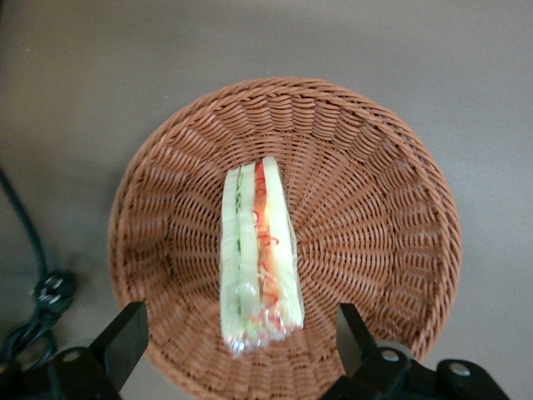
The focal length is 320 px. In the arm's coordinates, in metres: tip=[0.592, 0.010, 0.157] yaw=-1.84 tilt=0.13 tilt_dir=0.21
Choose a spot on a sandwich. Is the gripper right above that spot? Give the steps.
Sandwich: pixel (256, 257)
Spot straight below the gripper: (253, 282)
Offset right in the picture ≈ 0.000 m
Offset up in the picture ≈ 0.014 m
Picture right, in the arm's axes = (cos(yaw), sin(yaw)) = (cos(-1.84), sin(-1.84)) = (-0.266, -0.964)
Picture up, in the arm's axes = (-sin(yaw), cos(yaw)) = (0.964, -0.266)
Move = offset right × picture right + offset up × picture up = 0.000 × (-0.266, -0.964) + 0.014 × (0.964, -0.266) = (0.013, -0.004) m
Goal = tip + move = (0.592, 0.010) + (0.013, -0.004) = (0.605, 0.006) m
Distance to move = √(0.013² + (-0.004)²) = 0.014 m
Lined up (within 0.02 m)? 0.014 < 0.02, so yes
